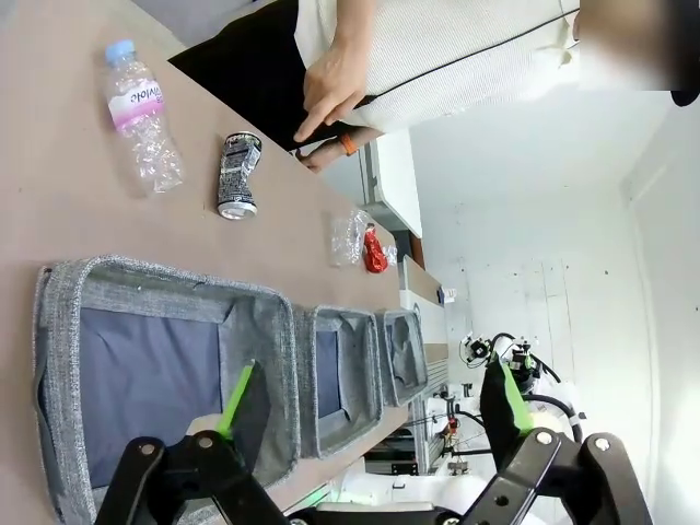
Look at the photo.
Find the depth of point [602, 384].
3.21 m
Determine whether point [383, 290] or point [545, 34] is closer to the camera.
point [545, 34]
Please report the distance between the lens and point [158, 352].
0.36 m
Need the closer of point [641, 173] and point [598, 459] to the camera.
point [598, 459]
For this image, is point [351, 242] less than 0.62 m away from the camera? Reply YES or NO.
NO
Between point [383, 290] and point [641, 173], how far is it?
3.46 m
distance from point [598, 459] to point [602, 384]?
4.06 m
